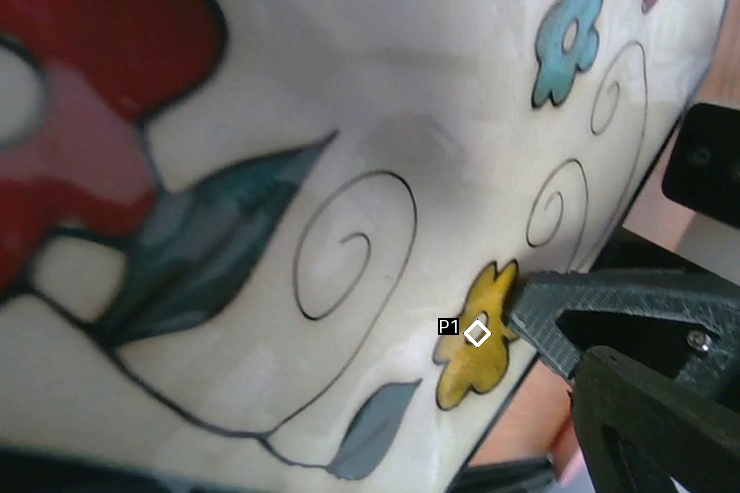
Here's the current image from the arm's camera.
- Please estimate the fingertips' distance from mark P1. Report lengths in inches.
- 3 inches
